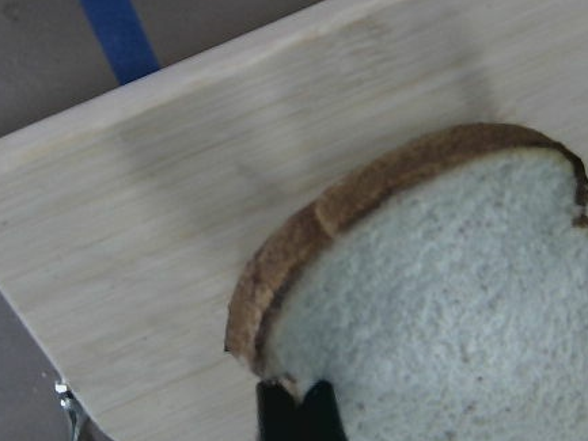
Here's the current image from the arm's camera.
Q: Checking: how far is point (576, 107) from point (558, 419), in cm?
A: roughly 9.3 cm
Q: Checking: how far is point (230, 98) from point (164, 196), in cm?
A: roughly 2.6 cm
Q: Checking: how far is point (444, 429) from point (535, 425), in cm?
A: roughly 3.1 cm
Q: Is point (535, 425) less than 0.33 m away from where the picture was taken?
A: Yep.
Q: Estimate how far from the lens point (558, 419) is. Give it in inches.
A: That's 7.6 in.
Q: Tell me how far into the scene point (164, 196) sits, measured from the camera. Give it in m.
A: It's about 0.139 m away.
